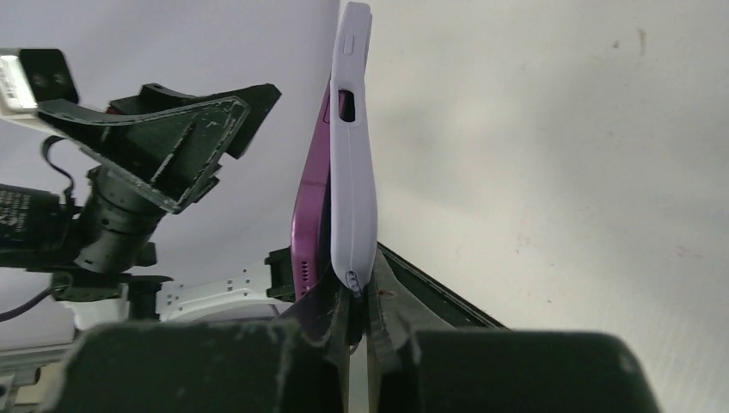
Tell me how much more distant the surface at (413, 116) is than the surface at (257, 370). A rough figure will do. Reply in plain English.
I'd say 453 millimetres.

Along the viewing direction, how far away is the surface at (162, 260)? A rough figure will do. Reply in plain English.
The surface at (162, 260) sits about 768 millimetres away.

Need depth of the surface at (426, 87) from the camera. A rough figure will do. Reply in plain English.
456 millimetres from the camera.

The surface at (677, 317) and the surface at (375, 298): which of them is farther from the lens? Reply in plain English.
The surface at (677, 317), I'd say.

